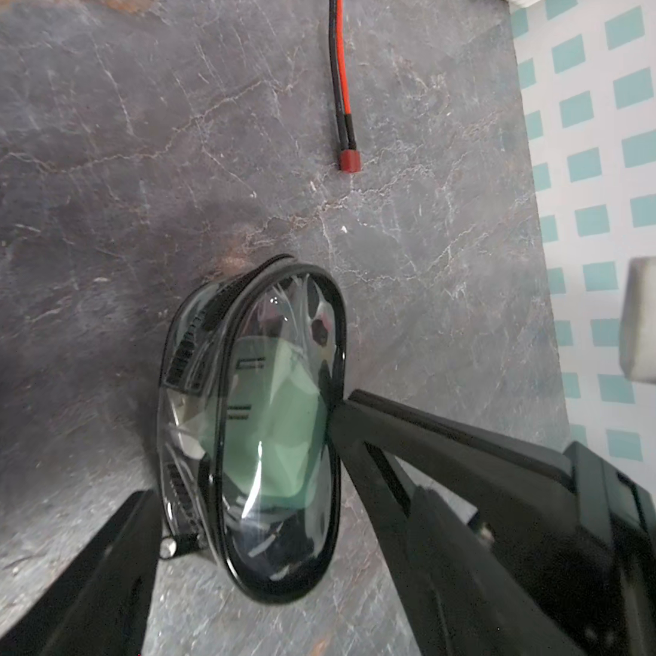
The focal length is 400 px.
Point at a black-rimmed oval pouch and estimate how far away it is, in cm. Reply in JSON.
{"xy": [224, 480], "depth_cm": 11.8}
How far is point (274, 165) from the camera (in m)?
0.194
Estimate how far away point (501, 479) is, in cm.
12.4
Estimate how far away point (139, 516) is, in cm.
8.5
